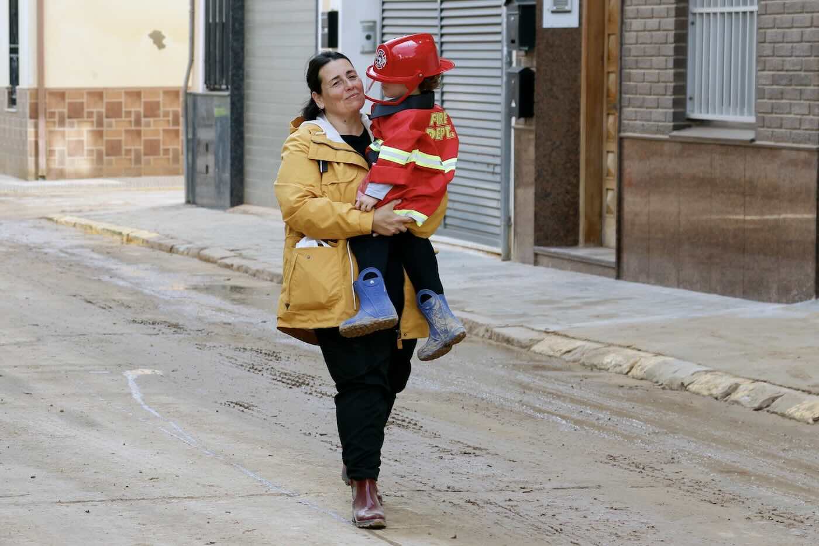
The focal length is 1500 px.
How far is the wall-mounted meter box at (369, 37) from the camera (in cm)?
1834.4
